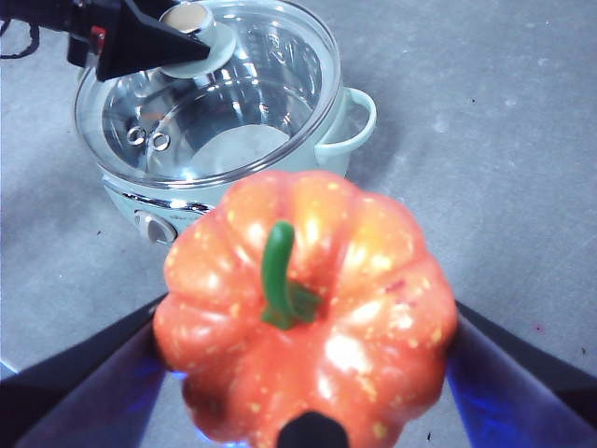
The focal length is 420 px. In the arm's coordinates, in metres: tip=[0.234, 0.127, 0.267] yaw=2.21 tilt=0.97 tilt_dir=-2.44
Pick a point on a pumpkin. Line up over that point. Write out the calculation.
Pumpkin: pixel (309, 317)
Going straight down, the gripper lands at: (305, 303)
Gap right in the picture: about 0.004 m
Gap up in the picture: about -0.020 m
Picture right, in the arm's axes = (cos(yaw), sin(yaw)) = (cos(2.21), sin(2.21)) = (-0.597, 0.803)
Picture up, in the arm's axes = (-sin(yaw), cos(yaw)) = (-0.803, -0.597)
Move = gap right * picture right + gap up * picture up = 0.004 * (-0.597, 0.803) + (-0.020) * (-0.803, -0.597) = (0.014, 0.015) m
Goal = tip + move = (0.234, 0.127) + (0.014, 0.015) = (0.248, 0.142) m
Length of the move = sqrt(0.014^2 + 0.015^2) = 0.021 m
Lined up before the move (within 0.02 m)? 0.021 >= 0.02, so no
